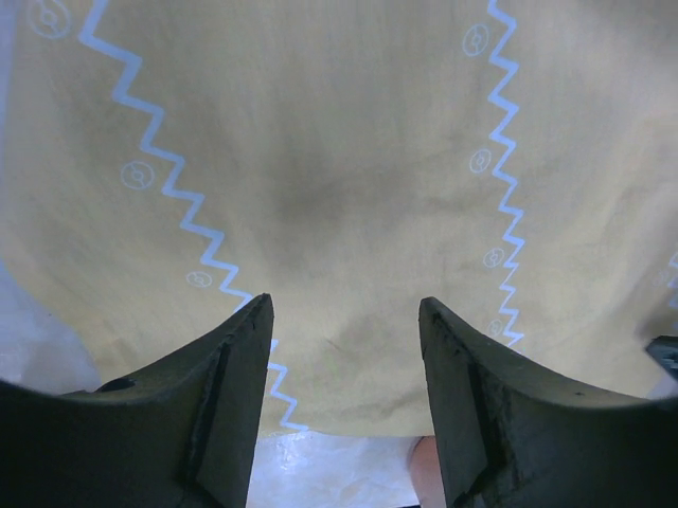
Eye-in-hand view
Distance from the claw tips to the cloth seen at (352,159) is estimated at 6.1 cm.
